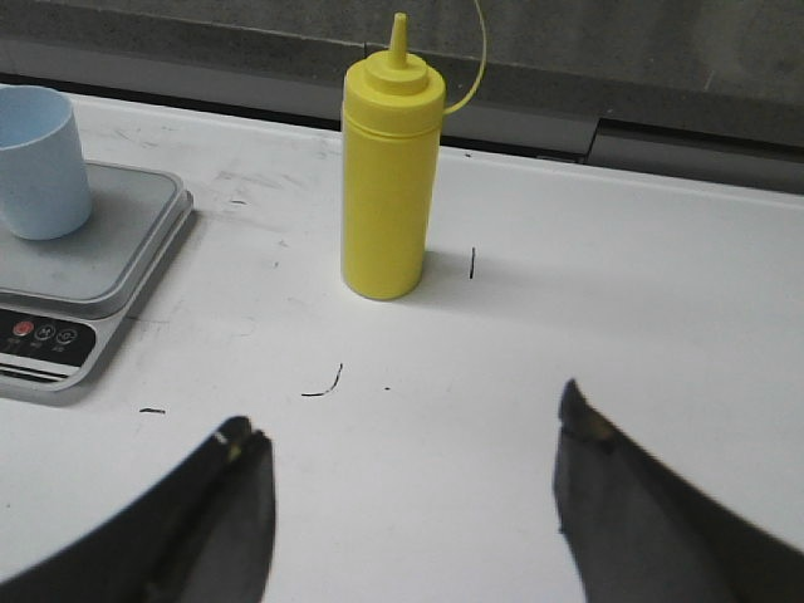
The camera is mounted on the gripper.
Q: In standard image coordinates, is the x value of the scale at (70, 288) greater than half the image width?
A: no
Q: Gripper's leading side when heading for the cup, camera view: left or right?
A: left
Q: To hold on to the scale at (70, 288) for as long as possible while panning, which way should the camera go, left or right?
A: left
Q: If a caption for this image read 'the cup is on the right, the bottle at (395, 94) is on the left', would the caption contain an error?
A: yes
